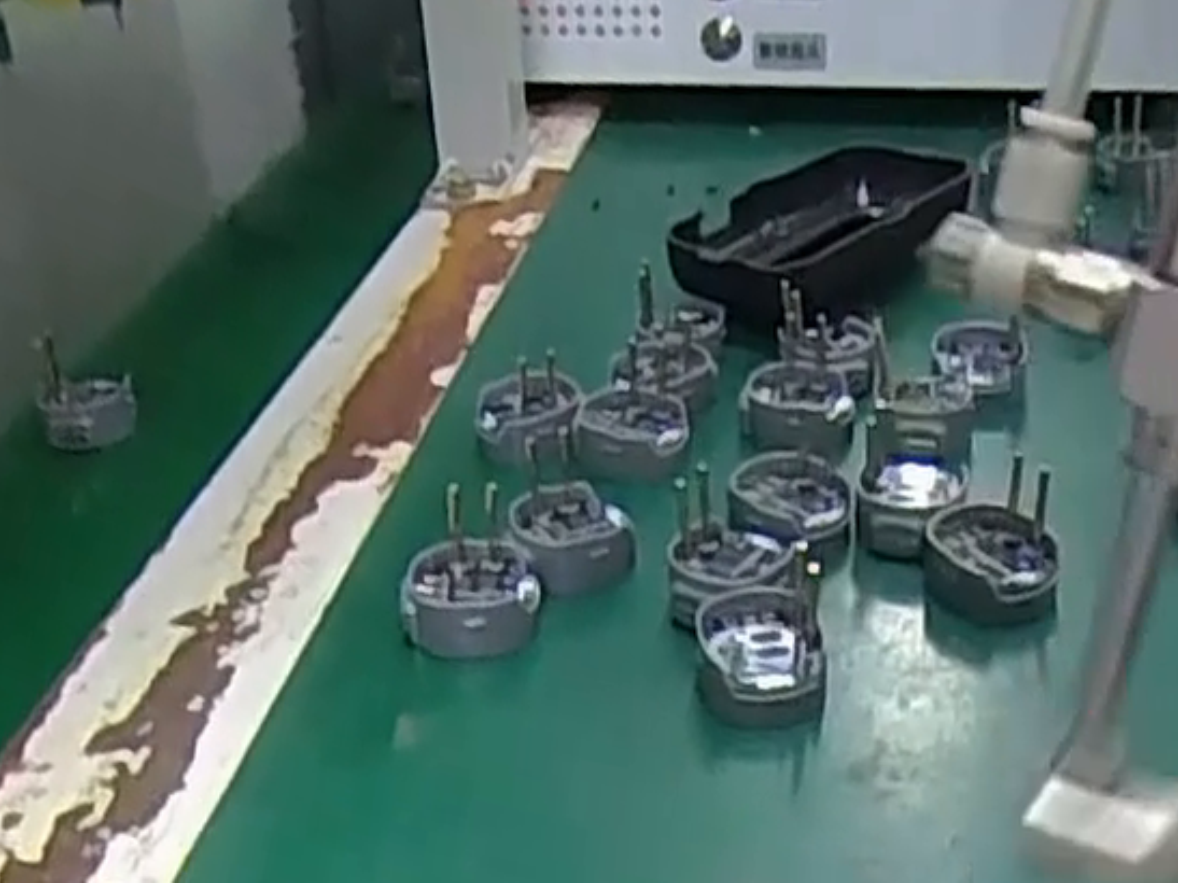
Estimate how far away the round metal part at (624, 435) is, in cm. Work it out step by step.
Edges: (571, 433), (691, 433)
Physical size ≈ 3.0 cm
Size in pixels = 691 - 571 = 120 px
Focal length ≈ 1500 px
Distance = focal length * physical size / size in pixels = 1500 * 3.0 / 120 = 37.5 cm
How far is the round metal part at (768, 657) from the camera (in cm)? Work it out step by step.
Edges: (761, 586), (761, 729)
Physical size ≈ 2.8 cm
Size in pixels = 729 - 586 = 143 px
Distance = focal length * physical size / size in pixels = 1500 * 2.8 / 143 = 29.4 cm
